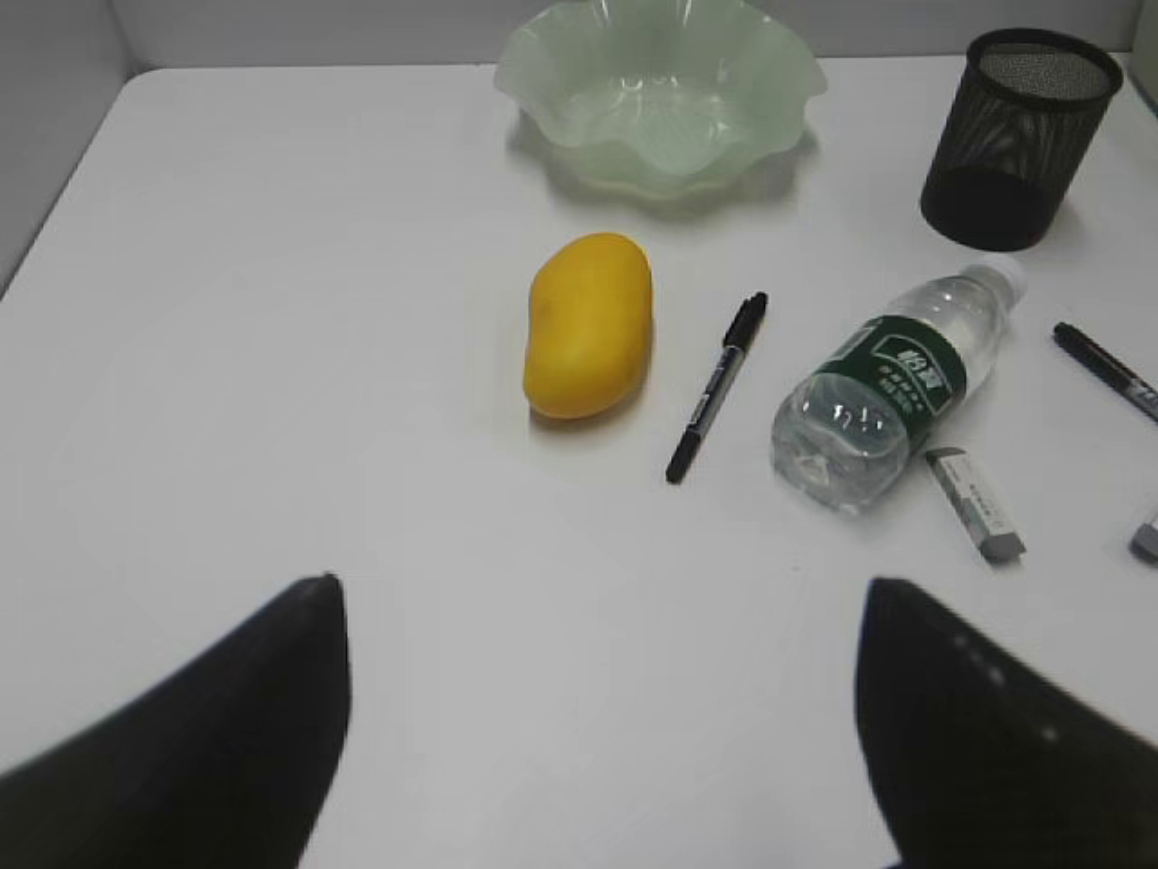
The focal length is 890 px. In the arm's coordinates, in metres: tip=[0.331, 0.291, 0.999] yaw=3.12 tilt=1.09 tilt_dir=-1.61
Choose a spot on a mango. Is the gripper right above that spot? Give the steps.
Mango: at (588, 339)
Going straight down, the gripper lands: below the image
Offset right in the image ~ 0.007 m
Offset up in the image ~ 0.248 m
Image right, in the arm's axes = (cos(yaw), sin(yaw)) = (cos(3.12), sin(3.12)) = (-1.000, 0.022)
Image up, in the arm's axes = (-sin(yaw), cos(yaw)) = (-0.022, -1.000)
Move = offset right * image right + offset up * image up = 0.007 * (-1.000, 0.022) + 0.248 * (-0.022, -1.000) = (-0.012, -0.248) m
Target = tip + move = (0.331, 0.291) + (-0.012, -0.248) = (0.319, 0.043) m
Distance to move = sqrt((-0.012)**2 + (-0.248)**2) = 0.248 m
Lined up (within 0.02 m)? 0.248 >= 0.02, so no
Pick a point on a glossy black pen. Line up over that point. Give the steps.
Glossy black pen: at (742, 330)
Going straight down, the gripper lands: below the image
Offset right in the image ~ 0.091 m
Offset up in the image ~ 0.293 m
Image right, in the arm's axes = (cos(yaw), sin(yaw)) = (cos(3.12), sin(3.12)) = (-1.000, 0.022)
Image up, in the arm's axes = (-sin(yaw), cos(yaw)) = (-0.022, -1.000)
Move = offset right * image right + offset up * image up = 0.091 * (-1.000, 0.022) + 0.293 * (-0.022, -1.000) = (-0.097, -0.291) m
Target = tip + move = (0.331, 0.291) + (-0.097, -0.291) = (0.234, 0.000) m
Distance to move = sqrt((-0.097)**2 + (-0.291)**2) = 0.307 m
Already lined up (within 0.02 m)? 0.307 >= 0.02, so no
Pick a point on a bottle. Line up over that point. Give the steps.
Bottle: at (851, 426)
Going straight down, the gripper lands: below the image
Offset right in the image ~ 0.121 m
Offset up in the image ~ 0.197 m
Image right, in the arm's axes = (cos(yaw), sin(yaw)) = (cos(3.12), sin(3.12)) = (-1.000, 0.022)
Image up, in the arm's axes = (-sin(yaw), cos(yaw)) = (-0.022, -1.000)
Move = offset right * image right + offset up * image up = 0.121 * (-1.000, 0.022) + 0.197 * (-0.022, -1.000) = (-0.125, -0.194) m
Target = tip + move = (0.331, 0.291) + (-0.125, -0.194) = (0.206, 0.097) m
Distance to move = sqrt((-0.125)**2 + (-0.194)**2) = 0.231 m
Already lined up (within 0.02 m)? 0.231 >= 0.02, so no
